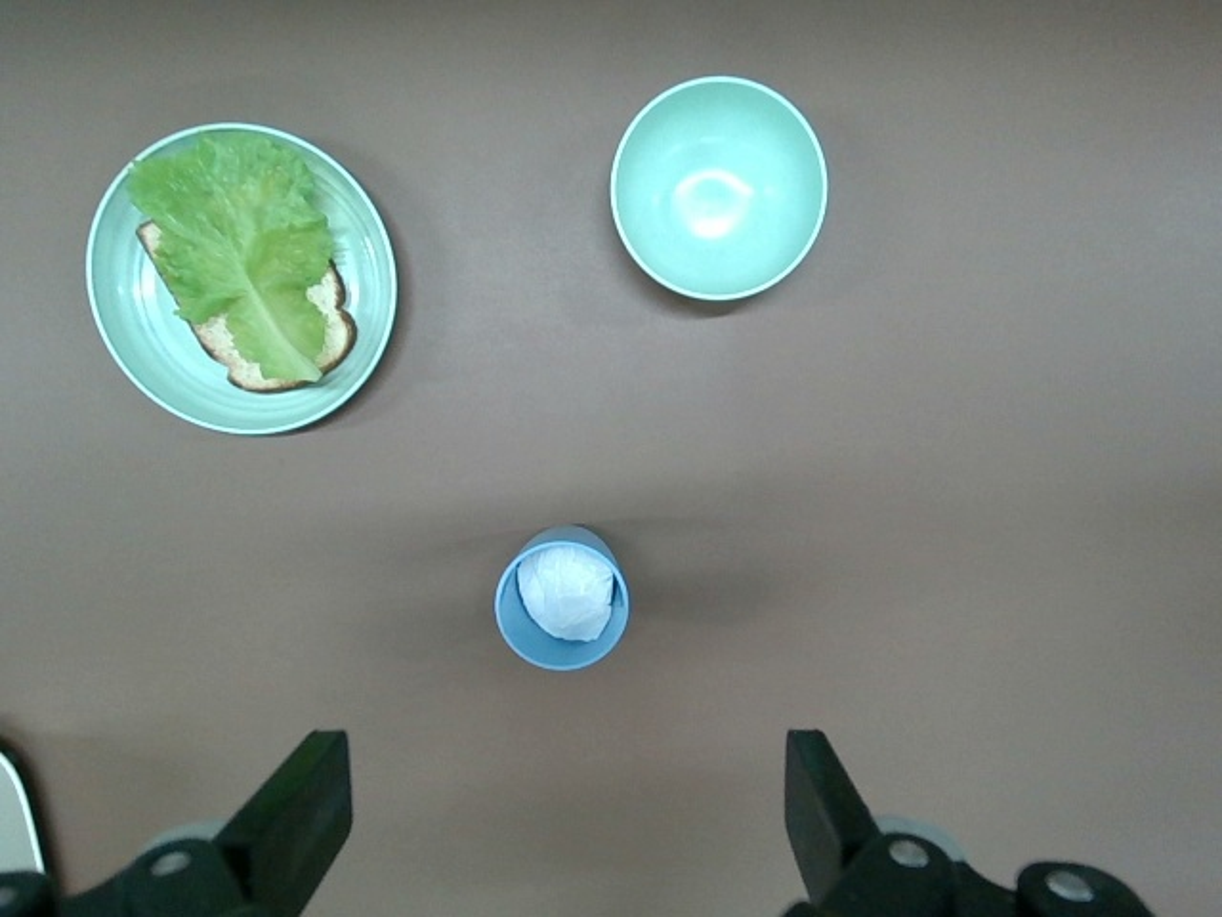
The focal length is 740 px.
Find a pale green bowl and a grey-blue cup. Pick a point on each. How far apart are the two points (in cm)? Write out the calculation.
Pale green bowl: at (718, 172), depth: about 49.8 cm
Grey-blue cup: at (545, 650), depth: about 46.4 cm
Offset across the image: about 33.3 cm
Depth offset = 49.8 - 46.4 = 3.4 cm
Total distance = sqrt(offset across the image^2 + depth offset^2) = sqrt(33.3^2 + 3.4^2) = 33.5 cm
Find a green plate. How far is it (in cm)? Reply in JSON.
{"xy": [149, 342], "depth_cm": 50.0}
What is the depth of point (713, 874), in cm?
57.5
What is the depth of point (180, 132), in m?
0.47
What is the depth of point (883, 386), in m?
0.53
